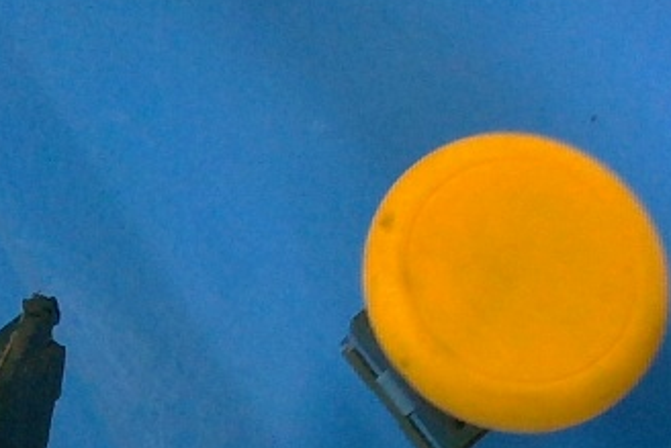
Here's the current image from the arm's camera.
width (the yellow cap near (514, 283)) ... 38 mm
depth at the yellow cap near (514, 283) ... 99 mm
